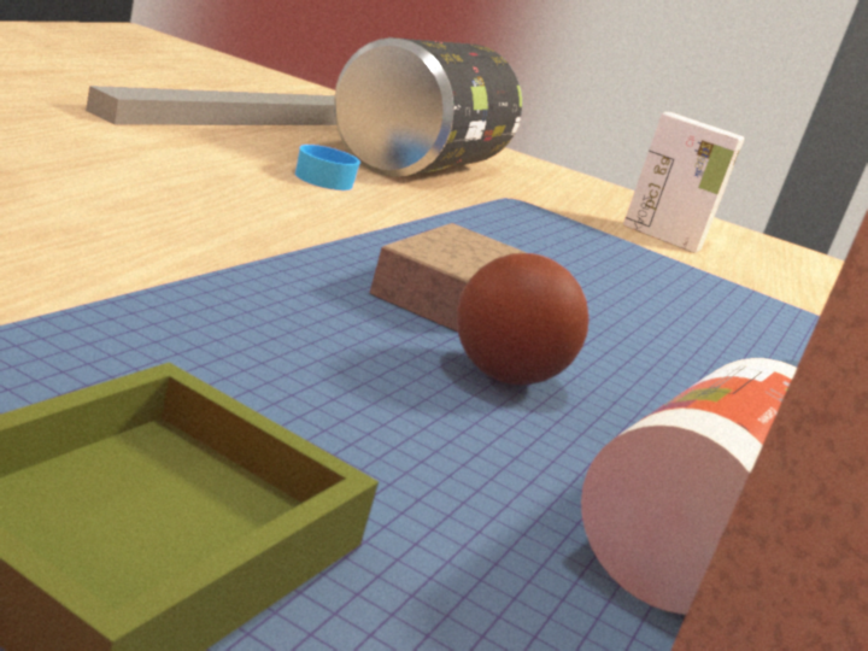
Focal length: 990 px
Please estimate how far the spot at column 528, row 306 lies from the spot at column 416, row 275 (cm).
6.7
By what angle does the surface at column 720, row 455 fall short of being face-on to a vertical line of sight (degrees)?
89
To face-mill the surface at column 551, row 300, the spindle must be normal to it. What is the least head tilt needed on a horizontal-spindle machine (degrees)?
40
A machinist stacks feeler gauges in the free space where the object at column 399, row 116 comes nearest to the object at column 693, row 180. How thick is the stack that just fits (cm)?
8.3
